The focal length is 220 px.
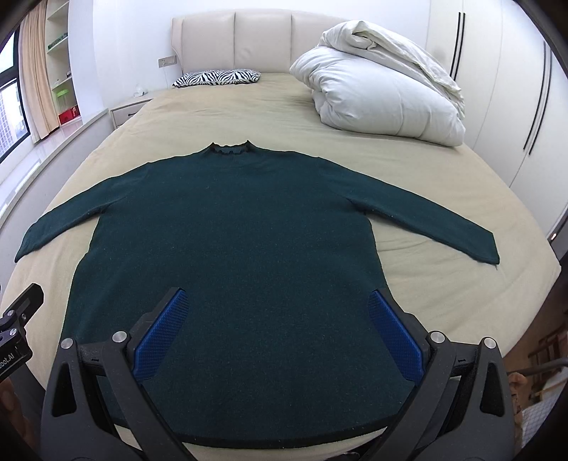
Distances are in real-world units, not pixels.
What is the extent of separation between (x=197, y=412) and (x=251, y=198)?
31.6cm

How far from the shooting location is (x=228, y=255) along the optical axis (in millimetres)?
285

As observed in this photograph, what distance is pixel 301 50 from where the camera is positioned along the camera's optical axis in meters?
1.29

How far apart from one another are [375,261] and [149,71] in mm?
2177

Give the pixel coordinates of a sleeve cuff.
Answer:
(488, 248)

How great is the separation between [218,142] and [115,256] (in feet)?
1.24

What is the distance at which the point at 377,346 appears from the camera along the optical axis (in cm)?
20.5

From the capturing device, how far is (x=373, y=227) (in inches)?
13.50

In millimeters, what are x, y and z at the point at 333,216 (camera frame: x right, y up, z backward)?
(86, 24, -350)

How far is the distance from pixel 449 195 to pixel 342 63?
1.721ft

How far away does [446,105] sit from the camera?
560mm

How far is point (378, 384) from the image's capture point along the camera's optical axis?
6.79 inches

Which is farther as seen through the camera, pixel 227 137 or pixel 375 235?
pixel 227 137

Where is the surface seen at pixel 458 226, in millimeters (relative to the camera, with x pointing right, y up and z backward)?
(373, 10, -357)

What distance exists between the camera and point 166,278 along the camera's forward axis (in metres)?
0.25

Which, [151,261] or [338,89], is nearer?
[151,261]

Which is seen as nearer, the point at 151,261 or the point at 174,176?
the point at 151,261

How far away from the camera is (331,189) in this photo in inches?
15.76
